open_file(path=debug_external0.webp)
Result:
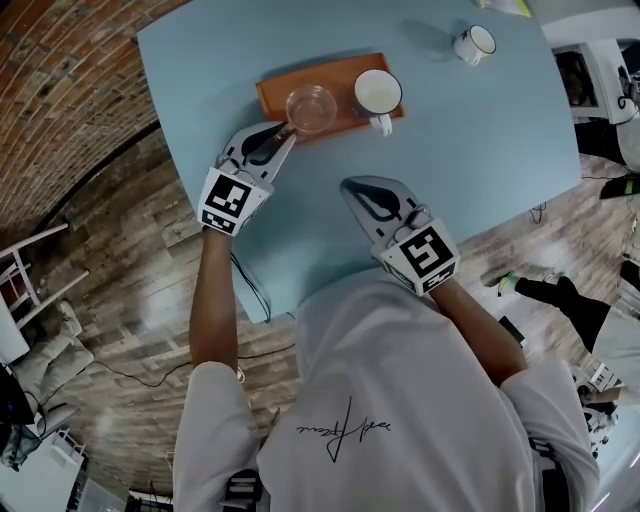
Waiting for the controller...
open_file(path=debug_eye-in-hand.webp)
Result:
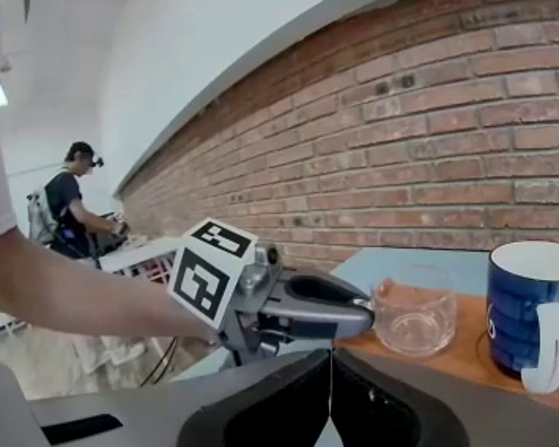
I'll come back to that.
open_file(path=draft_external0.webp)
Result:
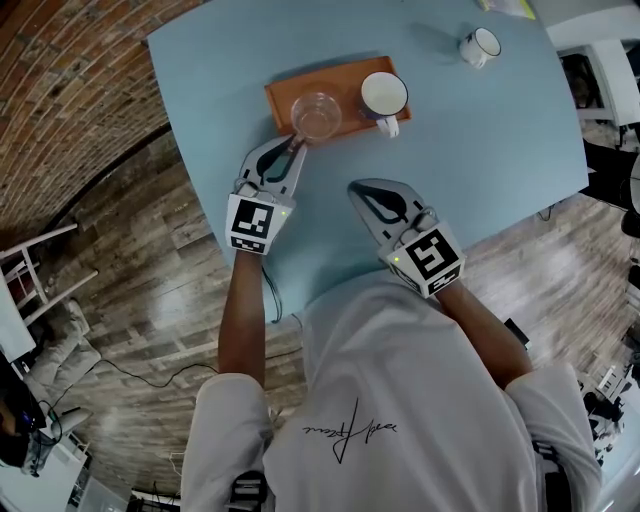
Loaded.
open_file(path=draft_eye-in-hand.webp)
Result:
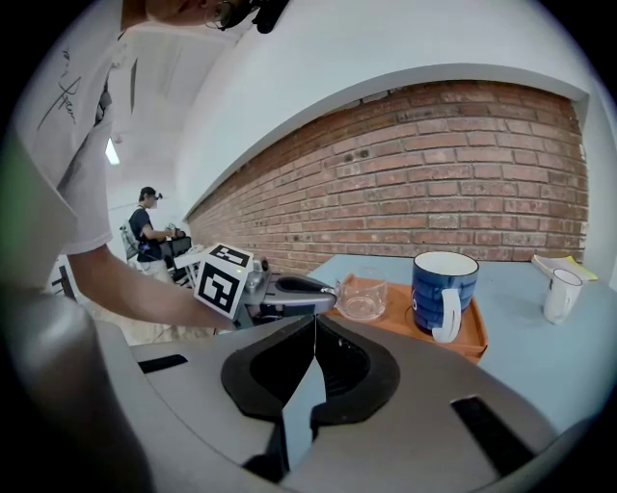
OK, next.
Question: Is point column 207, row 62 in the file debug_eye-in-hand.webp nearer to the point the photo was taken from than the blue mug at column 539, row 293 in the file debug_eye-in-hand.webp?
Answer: no

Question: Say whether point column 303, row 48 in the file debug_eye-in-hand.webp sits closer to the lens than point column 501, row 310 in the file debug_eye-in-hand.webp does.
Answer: no

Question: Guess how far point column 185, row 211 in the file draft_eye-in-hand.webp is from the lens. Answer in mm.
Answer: 2334 mm

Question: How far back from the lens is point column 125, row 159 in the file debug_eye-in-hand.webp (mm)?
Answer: 2240 mm

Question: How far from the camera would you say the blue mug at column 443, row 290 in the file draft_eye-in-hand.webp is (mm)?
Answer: 111 mm

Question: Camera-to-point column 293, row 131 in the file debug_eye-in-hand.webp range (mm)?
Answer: 786 mm

